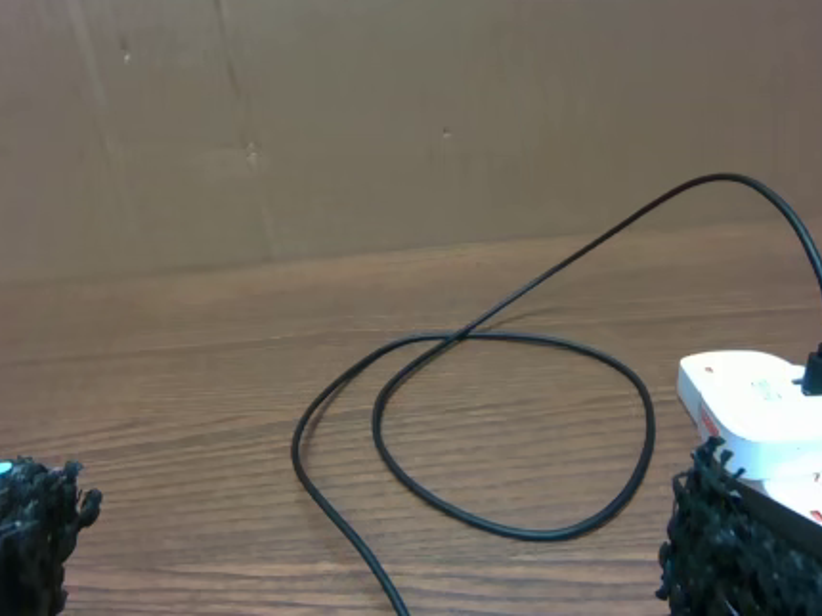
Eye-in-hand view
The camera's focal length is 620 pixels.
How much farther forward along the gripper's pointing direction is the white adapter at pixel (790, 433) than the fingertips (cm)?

15.1 centimeters

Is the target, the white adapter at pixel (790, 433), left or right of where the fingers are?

right

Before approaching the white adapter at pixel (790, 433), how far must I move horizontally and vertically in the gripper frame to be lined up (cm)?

18.4 centimeters to the right and 11.1 centimeters down

